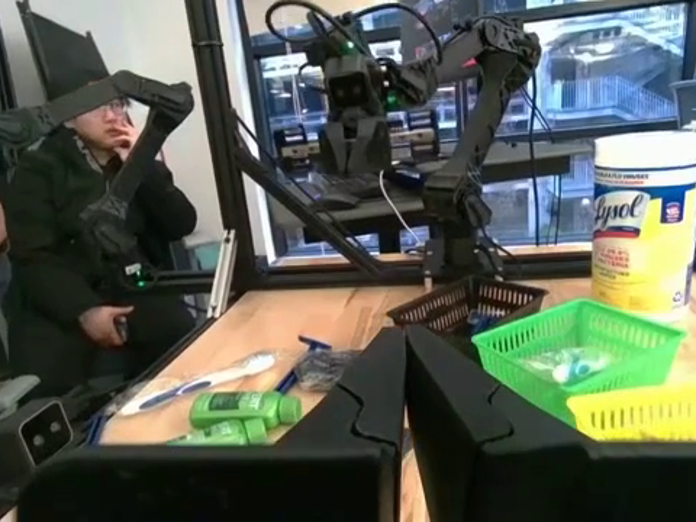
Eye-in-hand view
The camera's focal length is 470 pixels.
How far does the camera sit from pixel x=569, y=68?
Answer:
3.33 metres
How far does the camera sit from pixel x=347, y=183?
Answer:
1.33 metres
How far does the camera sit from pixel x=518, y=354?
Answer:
0.47 metres
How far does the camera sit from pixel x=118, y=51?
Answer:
3.09 metres
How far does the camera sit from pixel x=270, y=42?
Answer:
3.47 metres
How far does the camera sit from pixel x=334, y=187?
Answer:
1.26 metres
